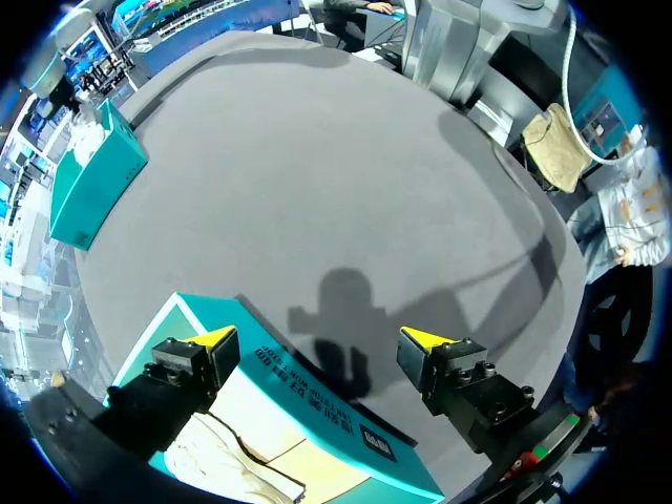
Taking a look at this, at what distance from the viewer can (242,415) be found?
0.244 m

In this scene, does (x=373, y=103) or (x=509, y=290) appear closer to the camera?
(x=509, y=290)

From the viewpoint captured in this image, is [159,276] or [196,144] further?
[196,144]

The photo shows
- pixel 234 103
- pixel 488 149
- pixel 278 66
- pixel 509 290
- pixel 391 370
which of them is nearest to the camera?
pixel 391 370

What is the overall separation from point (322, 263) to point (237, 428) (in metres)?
0.295

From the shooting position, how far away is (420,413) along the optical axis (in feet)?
0.821

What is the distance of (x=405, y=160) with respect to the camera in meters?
0.348

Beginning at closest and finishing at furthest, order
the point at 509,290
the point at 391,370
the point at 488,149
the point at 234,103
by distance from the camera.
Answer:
the point at 391,370 → the point at 509,290 → the point at 488,149 → the point at 234,103

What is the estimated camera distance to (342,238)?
0.314m

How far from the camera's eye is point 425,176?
1.116ft

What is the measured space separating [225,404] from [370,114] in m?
0.567

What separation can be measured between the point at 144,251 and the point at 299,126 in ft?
1.238

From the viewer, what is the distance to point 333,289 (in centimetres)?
29.7

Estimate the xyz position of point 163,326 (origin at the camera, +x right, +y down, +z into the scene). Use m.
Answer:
(-0.156, 0.070, 0.157)

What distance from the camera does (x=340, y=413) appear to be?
20.6 centimetres

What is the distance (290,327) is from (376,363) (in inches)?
5.06

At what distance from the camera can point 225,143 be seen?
361mm

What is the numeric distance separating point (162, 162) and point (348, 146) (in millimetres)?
401

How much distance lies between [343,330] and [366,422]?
14.0 centimetres

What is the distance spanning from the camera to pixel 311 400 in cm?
18.7

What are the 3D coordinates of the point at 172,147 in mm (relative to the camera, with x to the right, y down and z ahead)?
(-352, -234, 367)

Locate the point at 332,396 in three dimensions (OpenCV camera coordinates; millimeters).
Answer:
(4, 186, 242)

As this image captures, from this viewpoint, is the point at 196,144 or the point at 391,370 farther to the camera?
the point at 196,144
